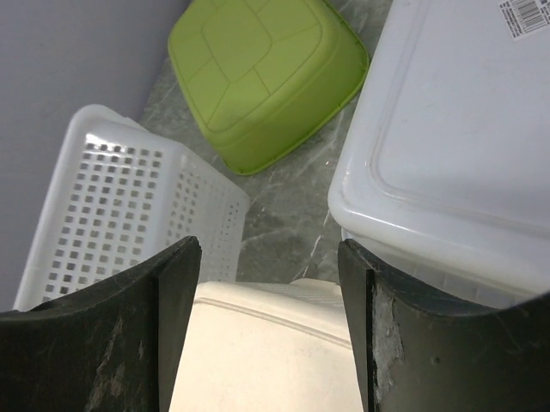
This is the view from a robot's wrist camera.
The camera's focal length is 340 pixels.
- Find the difference in distance from the camera, the green tub at column 266, row 77 versus the white lidded box at column 464, row 145. Answer in centimetres. Round it. Digits only.
= 21
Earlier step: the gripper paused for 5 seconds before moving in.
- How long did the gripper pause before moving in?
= The gripper paused for 5 seconds.
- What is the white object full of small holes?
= A plastic basket
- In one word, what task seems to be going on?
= Grasping
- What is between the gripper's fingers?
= A cream-colored object
